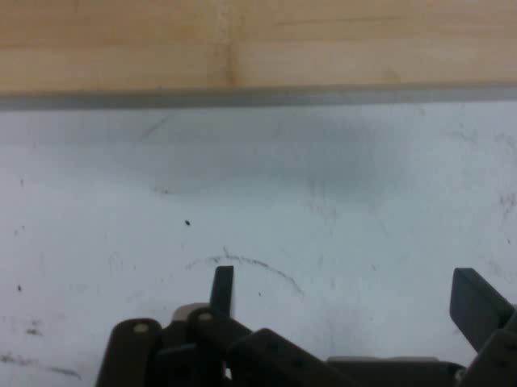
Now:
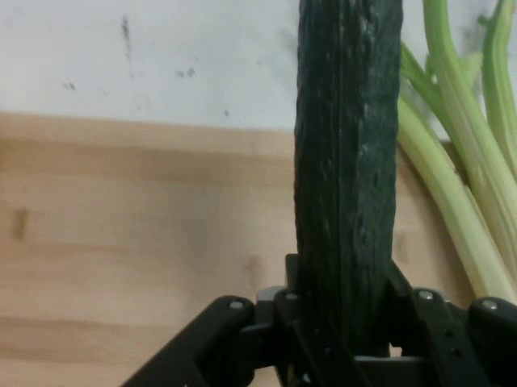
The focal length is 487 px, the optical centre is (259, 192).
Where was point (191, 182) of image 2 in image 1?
out of view
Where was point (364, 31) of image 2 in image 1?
out of view
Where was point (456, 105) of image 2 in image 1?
out of view
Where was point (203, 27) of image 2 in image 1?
out of view
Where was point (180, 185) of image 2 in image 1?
out of view
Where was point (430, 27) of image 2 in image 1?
out of view
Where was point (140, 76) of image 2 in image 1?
out of view
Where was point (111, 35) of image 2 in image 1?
out of view
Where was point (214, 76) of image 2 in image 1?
out of view
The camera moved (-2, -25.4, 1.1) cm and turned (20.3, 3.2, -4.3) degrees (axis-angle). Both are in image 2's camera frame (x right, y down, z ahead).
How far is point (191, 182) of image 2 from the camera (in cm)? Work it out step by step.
Same point in image 1: out of view, so can't triangulate
Depth ≈ 33.0 cm
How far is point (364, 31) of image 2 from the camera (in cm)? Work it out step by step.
Same point in image 1: out of view, so can't triangulate
Depth ≈ 13.4 cm
